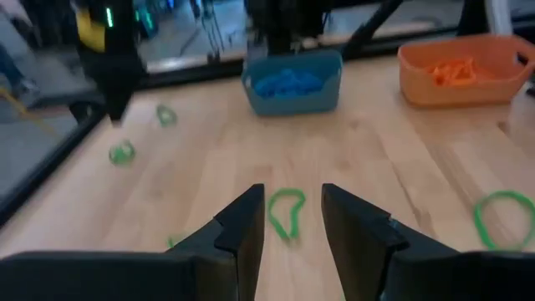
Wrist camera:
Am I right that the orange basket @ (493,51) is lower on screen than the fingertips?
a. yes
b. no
b. no

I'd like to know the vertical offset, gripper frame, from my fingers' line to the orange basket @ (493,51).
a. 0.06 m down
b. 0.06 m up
b. 0.06 m up

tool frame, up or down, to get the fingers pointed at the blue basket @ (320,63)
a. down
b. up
b. up

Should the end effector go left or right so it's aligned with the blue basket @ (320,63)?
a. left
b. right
b. right

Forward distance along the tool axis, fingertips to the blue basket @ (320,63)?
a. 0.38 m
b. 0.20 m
a. 0.38 m

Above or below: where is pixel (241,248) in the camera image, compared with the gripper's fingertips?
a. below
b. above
a. below

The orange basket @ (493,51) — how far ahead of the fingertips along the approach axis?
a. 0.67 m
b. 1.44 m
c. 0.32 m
c. 0.32 m

